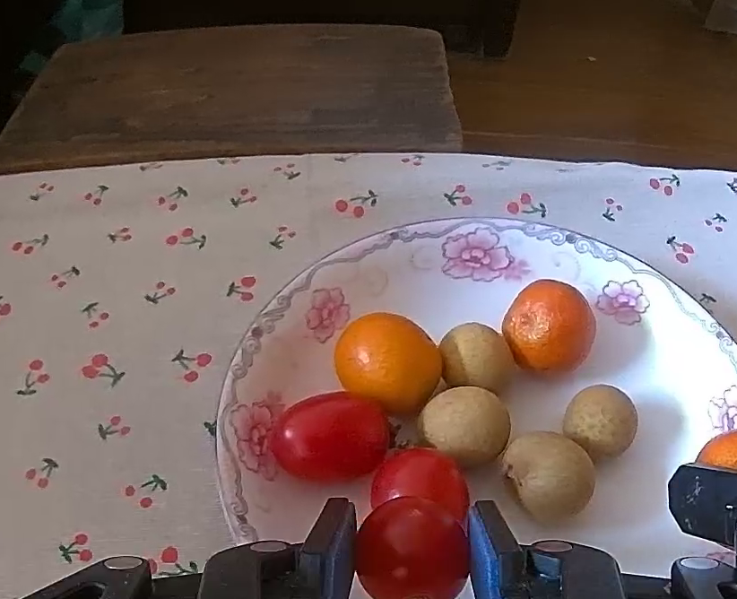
Prompt: Between the point at 290,568 and the point at 574,333, what's closest to the camera?
Response: Of the point at 574,333 and the point at 290,568, the one nearer the lens is the point at 290,568.

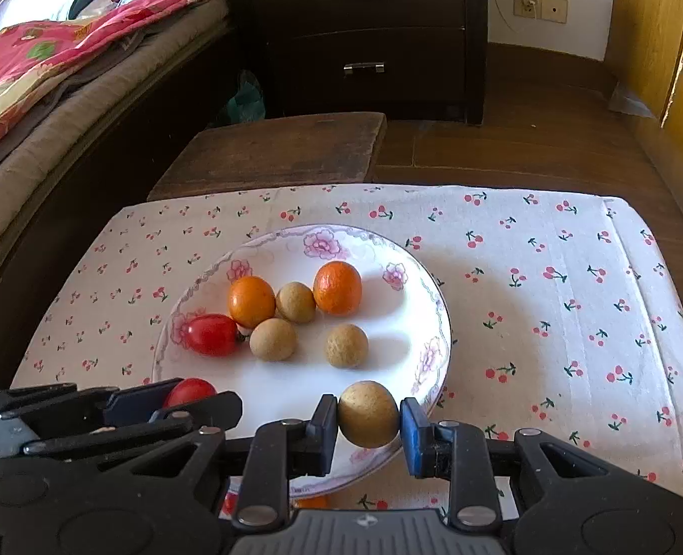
Prompt: Between the point at 141,365 and the point at 172,184, what's closest to the camera?
Response: Of the point at 172,184 and the point at 141,365, the one nearer the lens is the point at 141,365.

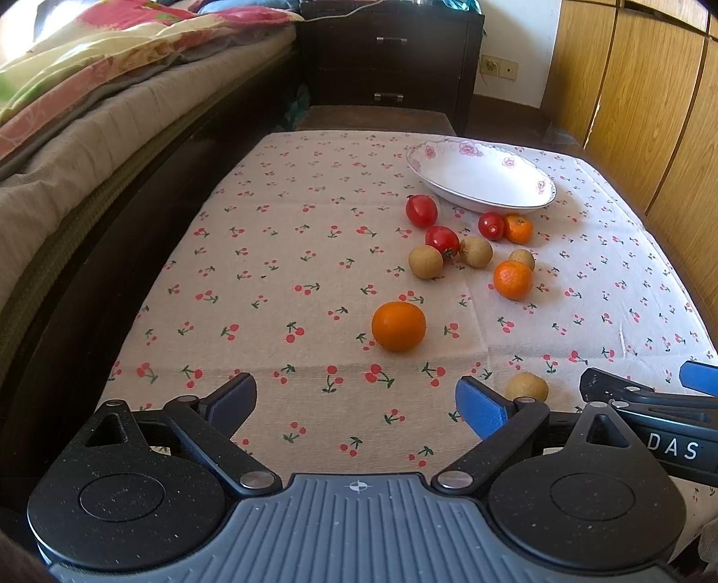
Prompt: Between the point at 281,353 and the point at 292,447, what's closest to the camera?
Response: Of the point at 292,447 and the point at 281,353, the one nearer the lens is the point at 292,447.

